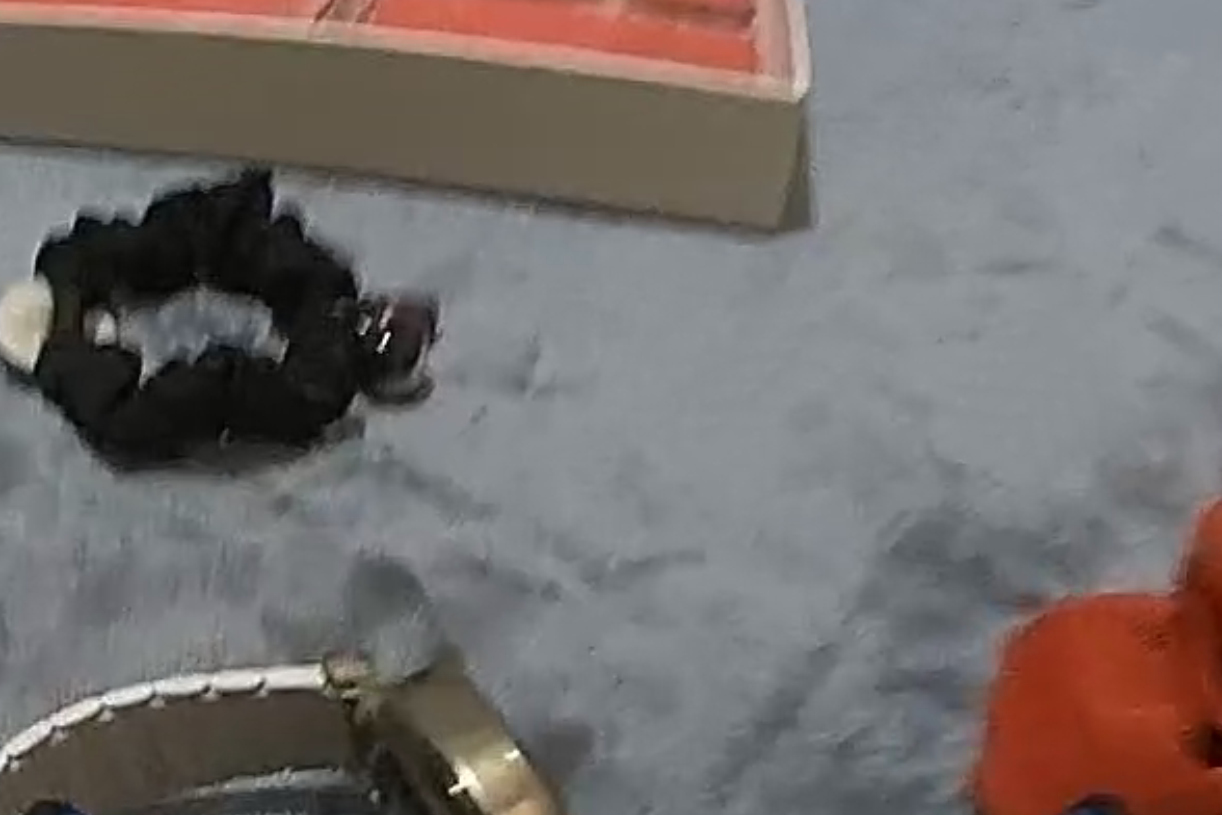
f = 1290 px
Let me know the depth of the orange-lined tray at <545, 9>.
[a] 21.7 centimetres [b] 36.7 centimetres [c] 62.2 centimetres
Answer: b
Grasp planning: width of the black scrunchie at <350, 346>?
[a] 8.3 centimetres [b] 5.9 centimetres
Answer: b
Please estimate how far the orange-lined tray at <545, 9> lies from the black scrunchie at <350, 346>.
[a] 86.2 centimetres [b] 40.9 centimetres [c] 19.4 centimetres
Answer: c
